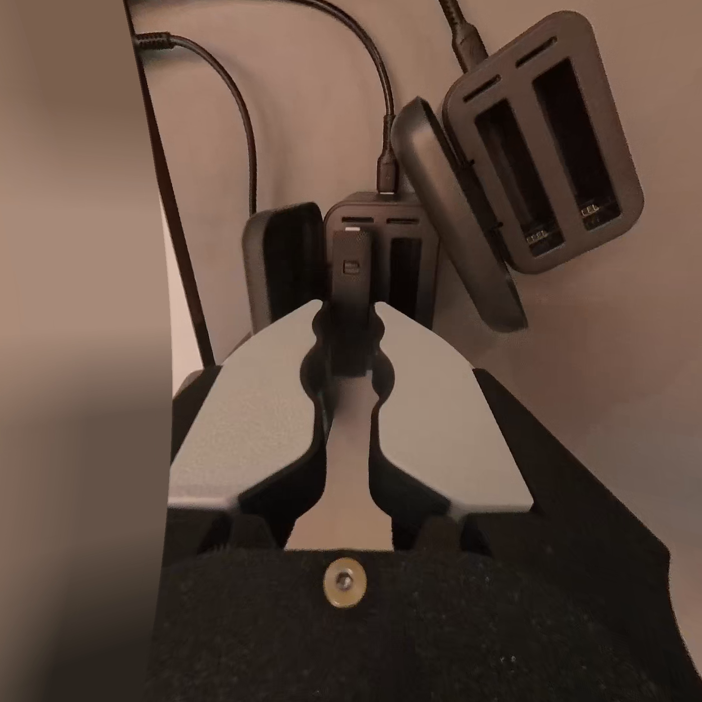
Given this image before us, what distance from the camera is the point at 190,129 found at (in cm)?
17.6

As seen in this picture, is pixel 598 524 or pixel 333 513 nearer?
pixel 598 524

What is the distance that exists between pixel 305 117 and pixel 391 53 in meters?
0.05

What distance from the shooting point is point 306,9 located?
147 mm

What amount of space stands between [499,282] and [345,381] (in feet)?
0.47

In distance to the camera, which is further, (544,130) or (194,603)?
(544,130)

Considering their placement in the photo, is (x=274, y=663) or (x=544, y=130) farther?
(x=544, y=130)

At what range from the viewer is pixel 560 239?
0.445 feet

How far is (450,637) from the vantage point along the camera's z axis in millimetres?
46

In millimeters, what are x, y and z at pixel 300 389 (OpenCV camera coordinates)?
(-12, 9, 88)

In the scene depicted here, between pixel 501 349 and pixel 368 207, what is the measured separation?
0.12 meters

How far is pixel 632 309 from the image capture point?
19.1 centimetres

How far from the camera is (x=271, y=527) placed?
7.3cm

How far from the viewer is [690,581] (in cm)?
28.3

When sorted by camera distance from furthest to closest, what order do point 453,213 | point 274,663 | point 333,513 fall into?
point 333,513 → point 453,213 → point 274,663

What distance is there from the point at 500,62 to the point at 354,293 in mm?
88

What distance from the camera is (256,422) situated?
0.08 metres

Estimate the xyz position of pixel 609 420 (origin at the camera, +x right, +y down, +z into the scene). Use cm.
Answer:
(15.9, 4.1, 22.5)

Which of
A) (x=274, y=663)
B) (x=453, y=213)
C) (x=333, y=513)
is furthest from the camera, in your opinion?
(x=333, y=513)

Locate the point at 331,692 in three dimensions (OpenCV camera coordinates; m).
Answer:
(-0.002, 0.037, 0.042)

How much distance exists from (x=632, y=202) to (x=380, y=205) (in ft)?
0.29

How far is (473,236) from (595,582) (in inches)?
3.20

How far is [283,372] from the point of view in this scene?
92mm
